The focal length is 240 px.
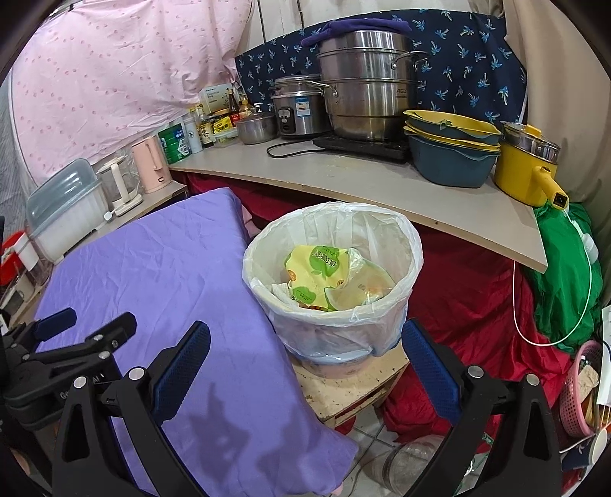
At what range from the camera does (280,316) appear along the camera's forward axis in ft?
0.93

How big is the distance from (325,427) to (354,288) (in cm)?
17.7

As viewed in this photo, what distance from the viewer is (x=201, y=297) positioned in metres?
0.32

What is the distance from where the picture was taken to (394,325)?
0.28 m

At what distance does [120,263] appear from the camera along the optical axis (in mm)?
411

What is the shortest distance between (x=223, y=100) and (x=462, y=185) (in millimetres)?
1292

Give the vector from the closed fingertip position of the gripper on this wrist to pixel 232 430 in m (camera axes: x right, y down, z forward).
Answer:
(-0.075, 0.135, 0.050)

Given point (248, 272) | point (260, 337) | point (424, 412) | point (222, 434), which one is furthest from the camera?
point (424, 412)

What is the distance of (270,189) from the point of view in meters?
0.70

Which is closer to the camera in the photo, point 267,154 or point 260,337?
point 260,337

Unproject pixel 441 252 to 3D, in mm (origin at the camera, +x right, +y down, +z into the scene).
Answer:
(290, -10, 455)

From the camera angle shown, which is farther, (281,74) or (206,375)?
(281,74)

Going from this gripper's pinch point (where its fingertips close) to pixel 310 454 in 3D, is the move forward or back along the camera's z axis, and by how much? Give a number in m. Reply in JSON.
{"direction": "forward", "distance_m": 0.036}

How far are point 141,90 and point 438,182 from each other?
4.182ft

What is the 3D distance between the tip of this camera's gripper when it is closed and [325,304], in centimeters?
17.1

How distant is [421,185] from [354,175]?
147 millimetres

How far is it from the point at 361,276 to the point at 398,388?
591 millimetres

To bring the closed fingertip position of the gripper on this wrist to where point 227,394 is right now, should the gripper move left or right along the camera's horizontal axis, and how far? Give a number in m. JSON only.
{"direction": "left", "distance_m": 0.085}

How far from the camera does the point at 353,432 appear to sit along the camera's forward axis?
698 millimetres

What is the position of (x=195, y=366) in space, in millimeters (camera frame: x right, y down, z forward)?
(-50, 49, 91)

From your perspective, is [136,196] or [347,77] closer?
[347,77]

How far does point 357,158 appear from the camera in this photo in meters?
0.59

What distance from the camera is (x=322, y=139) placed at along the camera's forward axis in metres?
0.62

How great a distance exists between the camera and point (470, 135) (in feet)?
1.04

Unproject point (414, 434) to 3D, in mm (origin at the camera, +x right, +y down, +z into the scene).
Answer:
(360, 598, 568)

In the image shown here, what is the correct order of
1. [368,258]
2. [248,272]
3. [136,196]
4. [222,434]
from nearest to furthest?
[222,434], [248,272], [368,258], [136,196]

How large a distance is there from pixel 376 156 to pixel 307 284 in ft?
1.41
